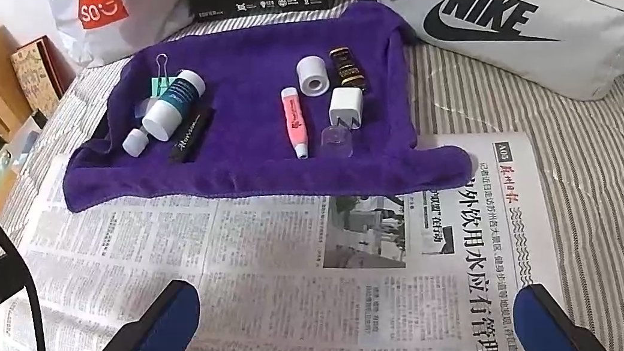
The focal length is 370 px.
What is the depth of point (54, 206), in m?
0.320
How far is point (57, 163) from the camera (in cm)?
35.4
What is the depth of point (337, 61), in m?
0.382
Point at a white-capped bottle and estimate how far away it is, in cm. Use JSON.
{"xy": [173, 104], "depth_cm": 33.9}
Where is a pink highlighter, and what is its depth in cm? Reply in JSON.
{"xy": [296, 124], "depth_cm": 33.0}
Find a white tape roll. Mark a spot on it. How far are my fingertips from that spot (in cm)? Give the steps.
Where the fingertips would meet: at (360, 280), depth ≈ 12.9 cm
White tape roll: at (313, 74), depth ≈ 34.7 cm
Forward = object depth − fingertip depth = 34.7 − 12.9 = 21.8 cm
Right of the fingertips ≈ -4.4 cm
Down from the fingertips ≈ -13.8 cm
Straight-line distance = √(forward² + right² + down²) = √(21.8² + (-4.4)² + (-13.8)²) = 26.2 cm
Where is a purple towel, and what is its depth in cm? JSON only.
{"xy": [240, 171], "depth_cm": 28.1}
